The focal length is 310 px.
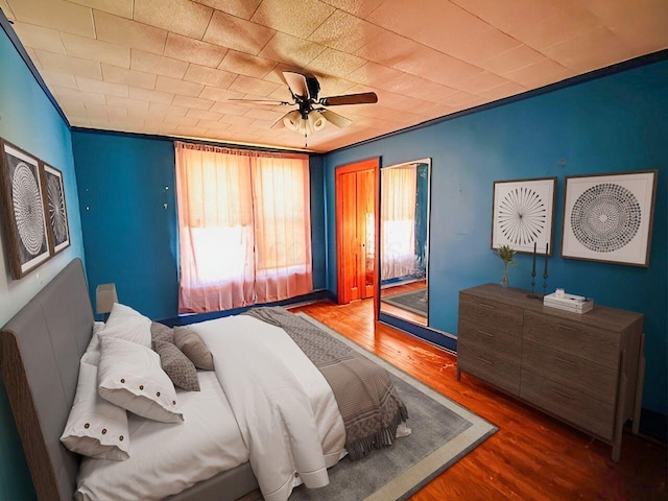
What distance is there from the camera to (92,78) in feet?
6.89

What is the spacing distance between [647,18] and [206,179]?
4.10m

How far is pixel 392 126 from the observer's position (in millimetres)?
3527

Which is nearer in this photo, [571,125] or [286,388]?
[286,388]

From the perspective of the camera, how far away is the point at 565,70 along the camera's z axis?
6.96ft

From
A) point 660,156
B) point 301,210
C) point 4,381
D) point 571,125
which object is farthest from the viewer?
point 301,210

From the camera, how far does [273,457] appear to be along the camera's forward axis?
1570 mm

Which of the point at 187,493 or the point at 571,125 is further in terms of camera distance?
the point at 571,125

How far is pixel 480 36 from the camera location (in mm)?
1649

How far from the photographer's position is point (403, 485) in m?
1.76

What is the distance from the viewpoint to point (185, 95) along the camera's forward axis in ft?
8.00

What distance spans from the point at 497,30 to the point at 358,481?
8.57ft

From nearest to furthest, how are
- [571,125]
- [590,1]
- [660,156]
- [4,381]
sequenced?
[4,381] → [590,1] → [660,156] → [571,125]

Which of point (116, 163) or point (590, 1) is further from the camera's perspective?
point (116, 163)

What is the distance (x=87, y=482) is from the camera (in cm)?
125

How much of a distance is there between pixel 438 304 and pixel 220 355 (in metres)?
2.42

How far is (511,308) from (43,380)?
272cm

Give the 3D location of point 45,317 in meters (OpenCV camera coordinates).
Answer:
(-1.29, 0.30, 1.37)

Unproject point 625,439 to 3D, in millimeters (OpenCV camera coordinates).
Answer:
(1985, 1289, 2078)

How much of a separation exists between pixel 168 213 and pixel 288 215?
1.64m

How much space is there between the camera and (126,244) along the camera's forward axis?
3.72 metres

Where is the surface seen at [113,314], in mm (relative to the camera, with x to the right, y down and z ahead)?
(-1668, 485, 2307)

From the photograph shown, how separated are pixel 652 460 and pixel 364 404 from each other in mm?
1817
